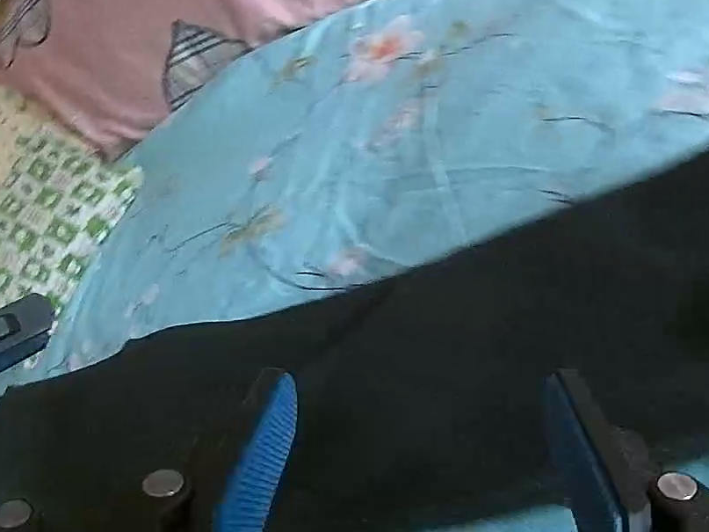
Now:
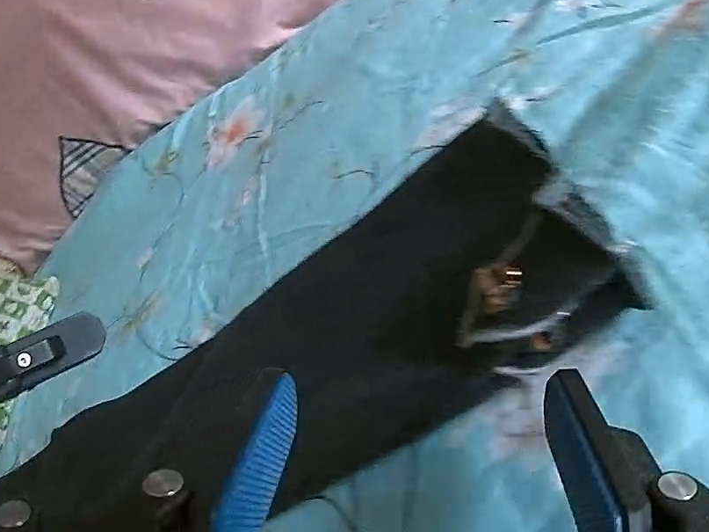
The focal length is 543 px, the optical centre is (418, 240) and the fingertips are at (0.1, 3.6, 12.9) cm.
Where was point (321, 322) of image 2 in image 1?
[579, 287]
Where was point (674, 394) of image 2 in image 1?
out of view
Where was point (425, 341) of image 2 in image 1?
out of view
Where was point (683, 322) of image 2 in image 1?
out of view
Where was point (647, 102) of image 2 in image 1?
out of view
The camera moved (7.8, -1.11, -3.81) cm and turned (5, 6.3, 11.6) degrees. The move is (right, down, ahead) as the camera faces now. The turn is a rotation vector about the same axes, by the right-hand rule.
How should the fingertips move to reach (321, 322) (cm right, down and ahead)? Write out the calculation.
Match in image 1: (579, 287)
Lens distortion: small
With the camera's turn undone = (579, 287) rotated by (-5, -6.3, -11.6) degrees = (528, 306)
Disparity in x = 528 − 321 = 207 px
Pixels from centre = 528 − 418 = 110 px
Depth = (focal length × move right − pixels from centre × move ahead) ÷ disparity = (543 × 7.8 − 110 × (-3.81)) ÷ 207 = (4235.4 − (-419.1)) ÷ 207 = 4654.5 ÷ 207 = 22.5 cm
Right of the camera = (x − centre x) × depth ÷ focal length = (321 − 418) × 22.5 ÷ 543 = -4.0 cm
Down from the camera = (y − centre y) × depth ÷ focal length = (322 − 240) × 22.5 ÷ 543 = 3.4 cm
From the fingertips = (right, down, depth) − fingertips = (-4.0, 3.4, 22.5) − (0.1, 3.6, 12.9) = (-4.1, -0.2, 9.6) cm
Is that point where the fingertips would close? no
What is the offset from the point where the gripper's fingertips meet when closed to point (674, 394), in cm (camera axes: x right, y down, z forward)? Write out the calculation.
Match in image 1: out of view, so can't triangulate
Depth by eye ≈ 11.8 cm
Right of the camera ≈ 6.2 cm
Down from the camera ≈ 3.8 cm
From the fingertips = (right, down, depth) − fingertips = (6.2, 3.8, 11.8) − (0.1, 3.6, 12.9) = (6.1, 0.2, -1.1) cm
Is that point where the fingertips would close? no
